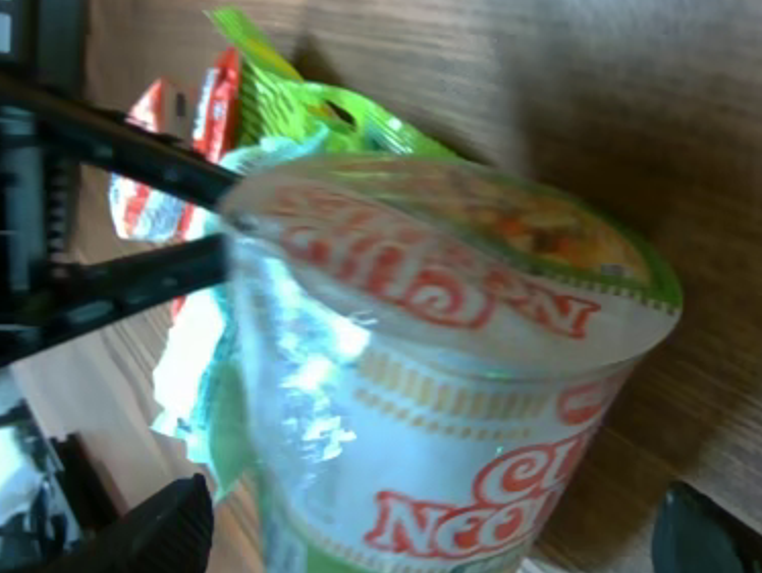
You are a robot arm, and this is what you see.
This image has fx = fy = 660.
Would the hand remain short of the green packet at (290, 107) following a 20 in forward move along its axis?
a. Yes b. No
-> b
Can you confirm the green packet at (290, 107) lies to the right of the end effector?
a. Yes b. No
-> b
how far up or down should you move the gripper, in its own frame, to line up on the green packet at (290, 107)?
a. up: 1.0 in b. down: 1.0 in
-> a
